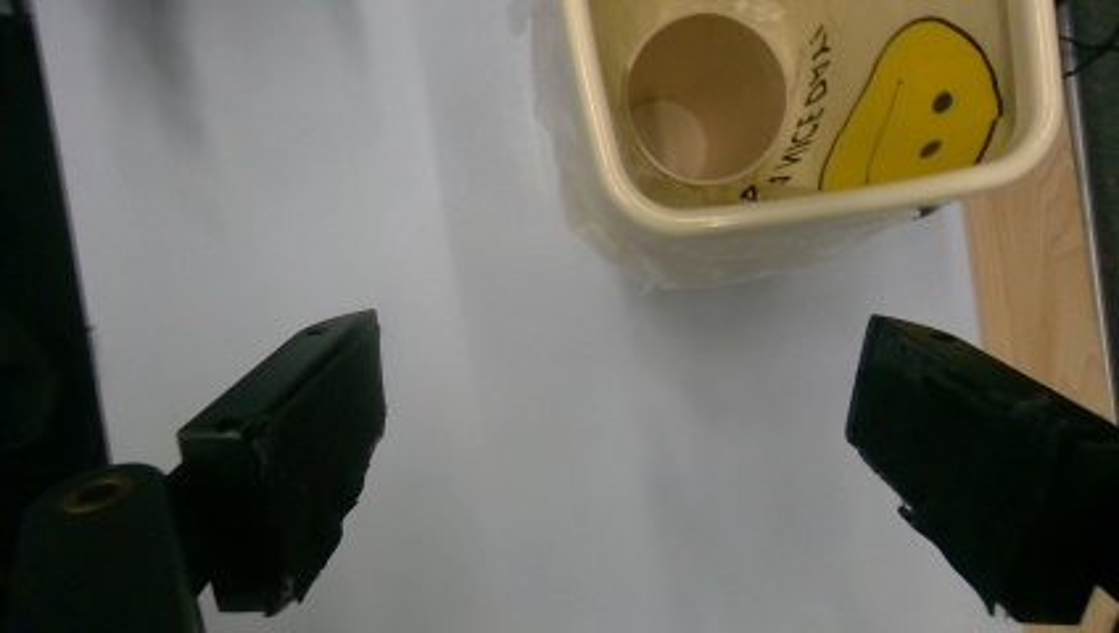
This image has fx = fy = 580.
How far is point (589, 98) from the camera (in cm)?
17.8
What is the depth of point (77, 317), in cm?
30.6
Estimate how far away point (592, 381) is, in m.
0.33
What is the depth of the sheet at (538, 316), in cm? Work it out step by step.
True size ≈ 49.9 cm
Opposite edges: (91, 316), (969, 316)
Size in pixels = 969 − 91 = 878 px
Distance from the camera = focal length × true size / size in pixels = 580 × 49.9 / 878 = 33.0 cm
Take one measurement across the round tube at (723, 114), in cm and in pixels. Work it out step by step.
True size ≈ 7.3 cm
Opposite edges: (654, 38), (762, 157)
Size in pixels = √((762 − 654)² + (157 − 38)²) = 161 px
